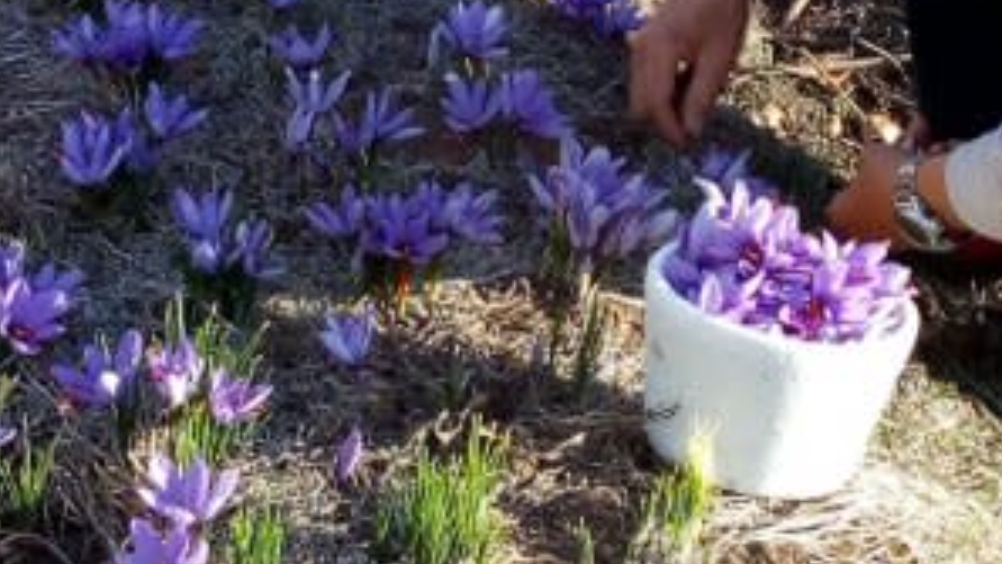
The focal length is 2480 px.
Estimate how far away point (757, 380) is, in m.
3.045
